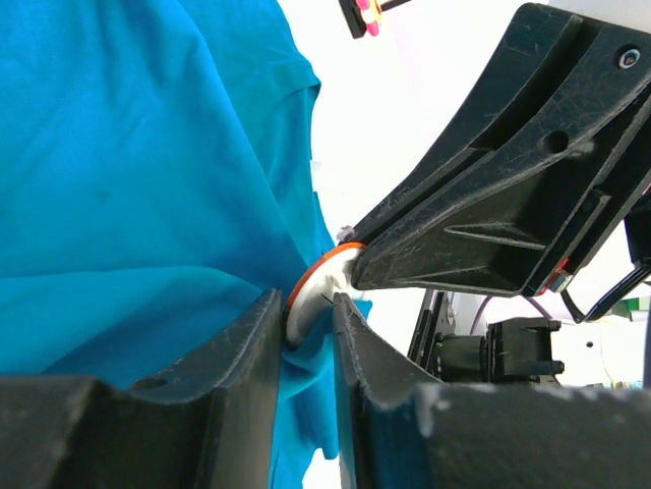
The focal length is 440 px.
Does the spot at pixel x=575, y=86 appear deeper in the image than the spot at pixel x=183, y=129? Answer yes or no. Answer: No.
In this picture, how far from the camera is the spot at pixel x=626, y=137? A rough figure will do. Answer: The camera is 15 centimeters from the spot at pixel x=626, y=137.
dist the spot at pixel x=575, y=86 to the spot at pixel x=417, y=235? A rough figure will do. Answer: They're about 7 centimeters apart.
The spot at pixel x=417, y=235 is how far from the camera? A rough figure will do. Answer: About 15 centimeters from the camera.
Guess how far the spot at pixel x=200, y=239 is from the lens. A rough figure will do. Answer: Approximately 24 centimeters.
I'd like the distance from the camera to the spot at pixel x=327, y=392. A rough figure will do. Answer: The camera is 30 centimeters from the spot at pixel x=327, y=392.
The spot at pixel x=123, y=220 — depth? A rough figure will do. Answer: Maybe 20 centimeters.
